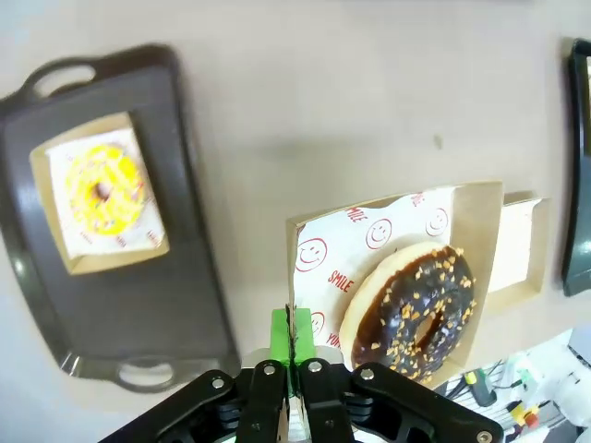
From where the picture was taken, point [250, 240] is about 35.4cm away.
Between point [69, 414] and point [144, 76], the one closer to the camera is point [144, 76].
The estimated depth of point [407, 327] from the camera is 15.7cm.
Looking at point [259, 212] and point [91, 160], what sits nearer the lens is point [91, 160].
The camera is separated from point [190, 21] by 28.0cm.
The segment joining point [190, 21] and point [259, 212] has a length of 21.3cm.
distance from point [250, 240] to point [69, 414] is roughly 49.4cm
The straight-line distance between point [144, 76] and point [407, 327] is 32.0cm.
